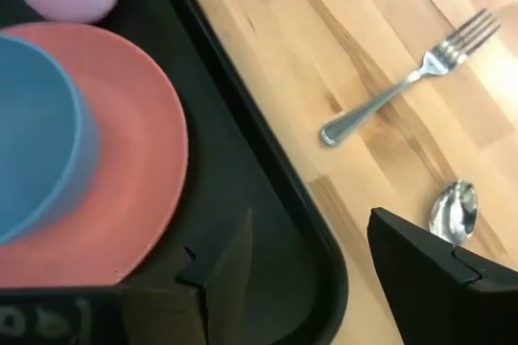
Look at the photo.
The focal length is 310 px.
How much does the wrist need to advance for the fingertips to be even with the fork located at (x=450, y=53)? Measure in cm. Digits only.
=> 22.8
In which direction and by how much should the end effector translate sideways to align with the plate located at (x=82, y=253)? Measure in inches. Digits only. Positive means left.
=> 6.9
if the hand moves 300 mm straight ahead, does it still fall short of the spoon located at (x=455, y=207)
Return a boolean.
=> False
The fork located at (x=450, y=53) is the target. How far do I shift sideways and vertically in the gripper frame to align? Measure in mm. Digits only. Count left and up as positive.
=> [-147, 57]
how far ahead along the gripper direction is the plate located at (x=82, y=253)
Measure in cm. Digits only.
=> 11.3
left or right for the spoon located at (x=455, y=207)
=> right
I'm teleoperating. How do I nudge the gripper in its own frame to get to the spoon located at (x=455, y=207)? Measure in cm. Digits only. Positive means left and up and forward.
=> [-12.6, -6.2, 13.4]
